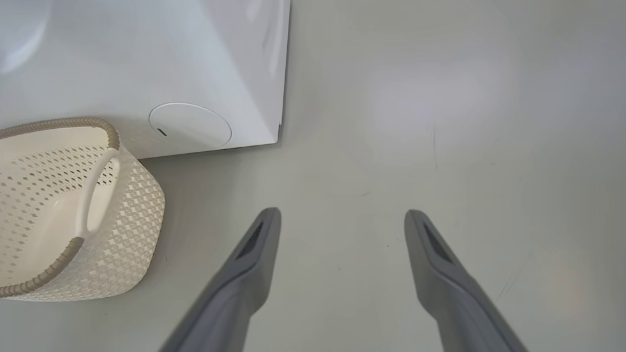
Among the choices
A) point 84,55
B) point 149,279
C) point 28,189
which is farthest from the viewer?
point 28,189

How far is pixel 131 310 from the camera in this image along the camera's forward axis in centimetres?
43.2

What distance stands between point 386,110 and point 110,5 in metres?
0.378

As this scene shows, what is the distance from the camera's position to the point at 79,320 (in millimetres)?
442

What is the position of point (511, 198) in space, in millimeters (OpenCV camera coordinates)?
(258, 30, 395)

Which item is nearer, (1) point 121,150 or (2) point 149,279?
(1) point 121,150

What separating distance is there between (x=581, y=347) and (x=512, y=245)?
119mm

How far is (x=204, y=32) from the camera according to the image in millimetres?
314

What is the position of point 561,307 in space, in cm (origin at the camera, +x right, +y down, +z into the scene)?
(27.1, 14.5, 32.7)

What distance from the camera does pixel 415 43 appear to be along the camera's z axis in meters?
0.565

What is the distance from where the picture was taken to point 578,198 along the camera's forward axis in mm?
377

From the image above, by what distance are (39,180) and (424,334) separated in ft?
2.012

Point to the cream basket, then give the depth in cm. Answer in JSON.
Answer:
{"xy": [128, 225], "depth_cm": 39.9}

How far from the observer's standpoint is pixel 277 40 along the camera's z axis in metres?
0.532

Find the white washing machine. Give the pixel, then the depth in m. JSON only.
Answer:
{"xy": [115, 33], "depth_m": 0.314}

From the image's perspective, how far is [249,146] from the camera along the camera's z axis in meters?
0.523

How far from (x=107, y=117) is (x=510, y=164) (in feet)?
1.814

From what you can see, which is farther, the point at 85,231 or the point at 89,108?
the point at 89,108

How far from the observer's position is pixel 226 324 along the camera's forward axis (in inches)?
2.61
